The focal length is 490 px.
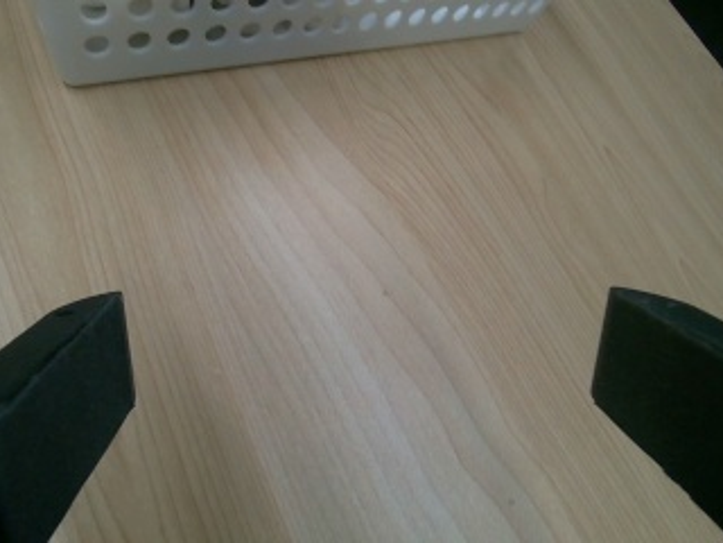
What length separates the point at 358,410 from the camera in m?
0.180

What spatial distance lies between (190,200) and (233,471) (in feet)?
0.326

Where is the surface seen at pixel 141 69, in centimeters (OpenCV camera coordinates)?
(-8.8, -8.1, 18.8)

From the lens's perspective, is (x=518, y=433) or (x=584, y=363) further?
(x=584, y=363)

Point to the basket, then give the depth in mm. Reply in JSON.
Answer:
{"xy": [290, 35], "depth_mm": 215}

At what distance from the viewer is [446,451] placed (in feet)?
0.620

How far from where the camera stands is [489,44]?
0.978ft

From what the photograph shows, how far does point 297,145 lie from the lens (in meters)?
0.214

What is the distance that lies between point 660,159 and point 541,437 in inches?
8.27

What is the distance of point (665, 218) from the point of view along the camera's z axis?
300 mm

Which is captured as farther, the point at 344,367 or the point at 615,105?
the point at 615,105

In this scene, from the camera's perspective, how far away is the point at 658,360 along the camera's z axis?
0.262 ft

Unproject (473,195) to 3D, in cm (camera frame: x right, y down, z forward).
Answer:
(5.4, -3.7, 24.5)

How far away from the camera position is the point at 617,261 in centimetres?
26.9

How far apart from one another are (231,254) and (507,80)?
201 millimetres

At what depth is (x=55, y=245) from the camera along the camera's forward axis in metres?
0.157

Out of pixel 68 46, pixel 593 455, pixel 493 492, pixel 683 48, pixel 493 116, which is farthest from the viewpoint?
pixel 683 48

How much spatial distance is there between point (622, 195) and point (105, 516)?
294mm
